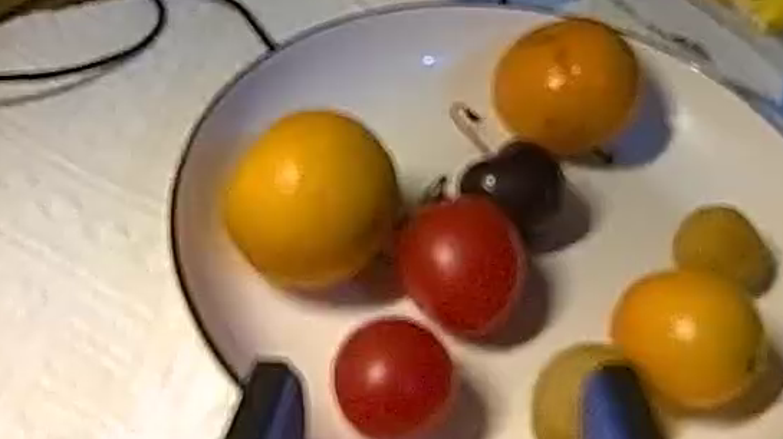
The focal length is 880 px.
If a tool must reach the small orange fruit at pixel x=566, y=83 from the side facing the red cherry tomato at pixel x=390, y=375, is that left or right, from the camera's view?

Left.

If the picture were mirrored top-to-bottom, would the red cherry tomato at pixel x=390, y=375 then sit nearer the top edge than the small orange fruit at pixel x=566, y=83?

Yes.

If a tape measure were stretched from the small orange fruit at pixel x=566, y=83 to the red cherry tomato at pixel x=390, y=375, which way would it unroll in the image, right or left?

Left.

